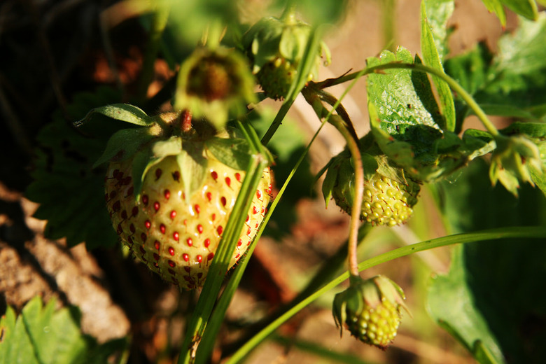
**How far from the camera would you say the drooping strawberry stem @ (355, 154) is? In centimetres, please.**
9 cm.

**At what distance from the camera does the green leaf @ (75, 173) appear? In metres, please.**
0.12 m.

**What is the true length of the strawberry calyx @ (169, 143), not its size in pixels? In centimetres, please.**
3 cm.

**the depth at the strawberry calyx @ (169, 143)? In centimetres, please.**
9 cm.

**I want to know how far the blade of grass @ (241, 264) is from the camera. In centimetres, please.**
9 cm.

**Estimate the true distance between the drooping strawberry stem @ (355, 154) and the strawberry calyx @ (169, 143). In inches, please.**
1 in.

